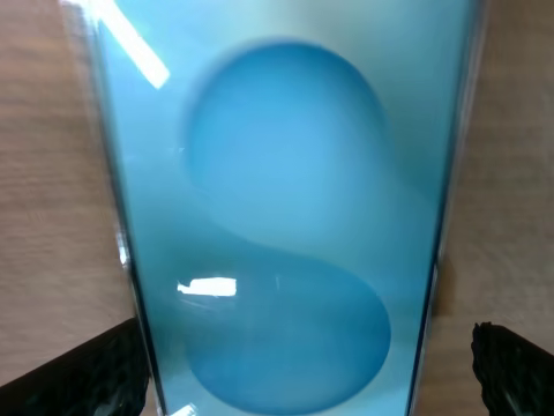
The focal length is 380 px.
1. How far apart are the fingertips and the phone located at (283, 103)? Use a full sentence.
The distance separating the phone located at (283, 103) from the fingertips is 59 mm.
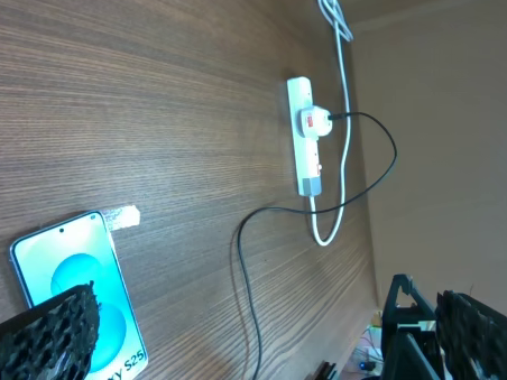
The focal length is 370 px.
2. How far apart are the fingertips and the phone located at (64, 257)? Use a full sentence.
The distance separating the phone located at (64, 257) from the fingertips is 227 mm.
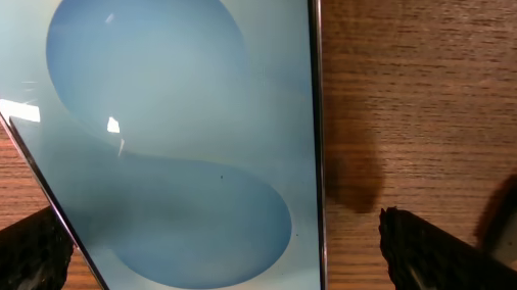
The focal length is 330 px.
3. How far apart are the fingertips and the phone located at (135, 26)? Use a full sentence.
The distance separating the phone located at (135, 26) from the fingertips is 61 mm.
